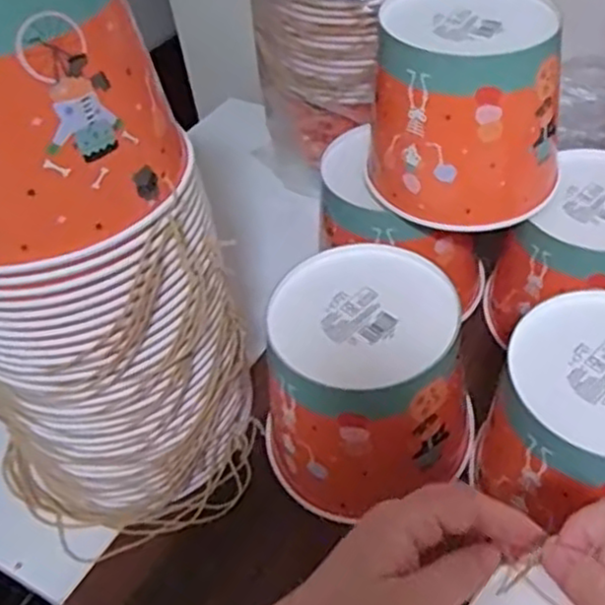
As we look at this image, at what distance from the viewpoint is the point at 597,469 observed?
1.319ft

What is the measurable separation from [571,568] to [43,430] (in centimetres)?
33.4

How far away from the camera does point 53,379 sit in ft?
1.456

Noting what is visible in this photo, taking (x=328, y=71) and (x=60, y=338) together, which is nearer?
(x=60, y=338)

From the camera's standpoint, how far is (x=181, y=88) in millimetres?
1139

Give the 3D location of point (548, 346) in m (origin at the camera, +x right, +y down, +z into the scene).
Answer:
(0.161, 0.028, 0.451)

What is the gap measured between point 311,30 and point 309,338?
0.302 metres

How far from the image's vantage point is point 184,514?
547 mm

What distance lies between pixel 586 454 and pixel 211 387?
250 mm

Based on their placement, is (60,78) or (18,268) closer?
(60,78)

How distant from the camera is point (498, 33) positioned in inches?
18.66

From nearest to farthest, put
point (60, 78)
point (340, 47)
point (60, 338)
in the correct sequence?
point (60, 78)
point (60, 338)
point (340, 47)

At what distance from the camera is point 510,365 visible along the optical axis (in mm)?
439

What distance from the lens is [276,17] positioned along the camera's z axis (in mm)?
638

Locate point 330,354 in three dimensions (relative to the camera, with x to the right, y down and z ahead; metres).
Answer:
(0.020, 0.032, 0.470)

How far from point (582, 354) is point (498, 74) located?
0.631 feet

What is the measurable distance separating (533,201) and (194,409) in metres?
0.289

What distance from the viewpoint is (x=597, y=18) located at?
647 mm

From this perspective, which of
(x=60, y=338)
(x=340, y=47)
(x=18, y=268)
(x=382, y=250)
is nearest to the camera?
(x=18, y=268)

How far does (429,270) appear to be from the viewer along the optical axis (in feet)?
1.645

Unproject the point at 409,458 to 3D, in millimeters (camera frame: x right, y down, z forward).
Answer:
(74, 104, 487)

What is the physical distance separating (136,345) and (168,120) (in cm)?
13.2

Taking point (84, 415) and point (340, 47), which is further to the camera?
point (340, 47)
